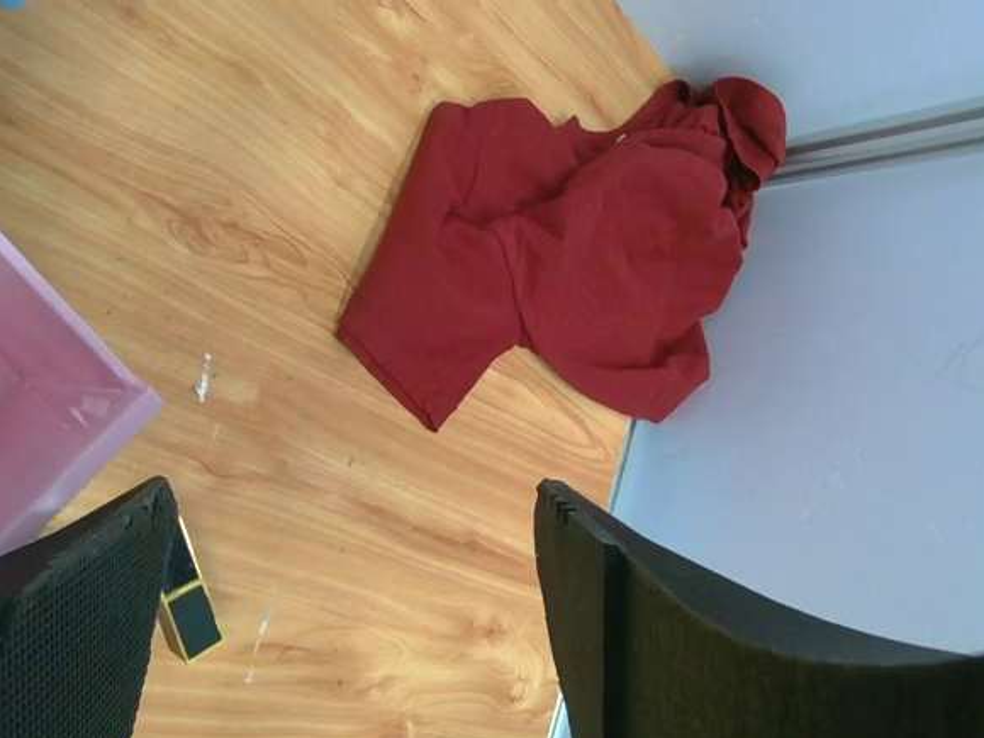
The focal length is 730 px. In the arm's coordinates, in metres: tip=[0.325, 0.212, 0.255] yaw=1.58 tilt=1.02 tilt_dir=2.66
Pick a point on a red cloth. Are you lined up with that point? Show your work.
Red cloth: pixel (559, 250)
Going straight down, the gripper lands at: (56, 437)
Gap right in the picture ≈ 0.317 m
Gap up in the picture ≈ 0.119 m
Picture right, in the arm's axes = (cos(yaw), sin(yaw)) = (cos(1.58), sin(1.58)) = (-0.009, 1.000)
Picture up, in the arm's axes = (-sin(yaw), cos(yaw)) = (-1.000, -0.009)
Move = gap right × picture right + gap up × picture up = 0.317 × (-0.009, 1.000) + 0.119 × (-1.000, -0.009) = (-0.122, 0.316) m
Target = tip + move = (0.325, 0.212) + (-0.122, 0.316) = (0.203, 0.528) m
Length of the move = √((-0.122)² + 0.316²) = 0.339 m
Lined up (within 0.02 m)? 0.339 ≥ 0.02, so no
